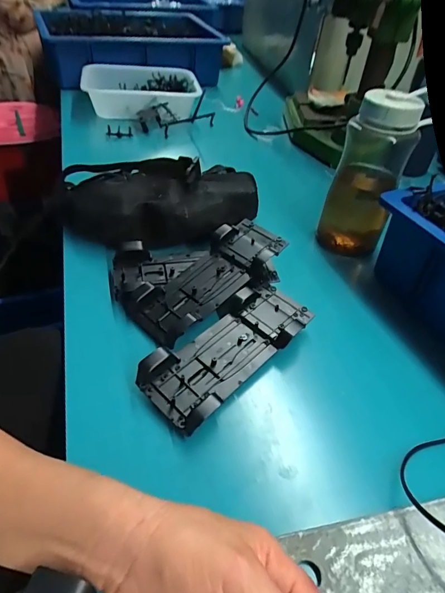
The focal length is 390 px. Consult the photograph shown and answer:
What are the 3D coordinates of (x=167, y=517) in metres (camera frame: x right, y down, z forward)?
(-0.030, 0.120, 0.210)

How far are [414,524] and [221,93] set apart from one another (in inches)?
46.08

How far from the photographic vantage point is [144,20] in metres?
1.025

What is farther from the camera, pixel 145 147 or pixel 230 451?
pixel 145 147

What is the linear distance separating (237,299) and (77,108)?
2.291 ft

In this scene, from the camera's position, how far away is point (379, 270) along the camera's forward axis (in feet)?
1.669

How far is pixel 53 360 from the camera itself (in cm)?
41.4

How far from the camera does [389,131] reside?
17.96 inches

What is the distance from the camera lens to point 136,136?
0.795m

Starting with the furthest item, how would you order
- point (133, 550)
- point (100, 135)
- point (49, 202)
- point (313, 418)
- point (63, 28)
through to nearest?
point (63, 28) > point (100, 135) > point (49, 202) > point (313, 418) > point (133, 550)

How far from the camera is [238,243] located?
1.590 ft

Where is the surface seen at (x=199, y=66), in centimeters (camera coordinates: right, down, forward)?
(-6.1, -61.1, 103.2)

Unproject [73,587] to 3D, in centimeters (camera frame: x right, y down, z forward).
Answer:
(-7.8, 15.2, 20.3)

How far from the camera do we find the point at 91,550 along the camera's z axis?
209 mm

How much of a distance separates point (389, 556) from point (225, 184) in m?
0.481

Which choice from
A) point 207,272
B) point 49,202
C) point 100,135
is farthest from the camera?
point 100,135

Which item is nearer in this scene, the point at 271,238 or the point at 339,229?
the point at 271,238

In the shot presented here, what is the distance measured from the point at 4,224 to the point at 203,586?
104.4 cm

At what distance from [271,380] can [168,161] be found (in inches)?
12.91

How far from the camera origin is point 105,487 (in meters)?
0.225

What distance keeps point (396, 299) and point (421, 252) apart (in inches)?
2.62

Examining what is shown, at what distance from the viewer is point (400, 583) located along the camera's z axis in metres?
0.268

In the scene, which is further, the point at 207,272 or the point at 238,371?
the point at 207,272
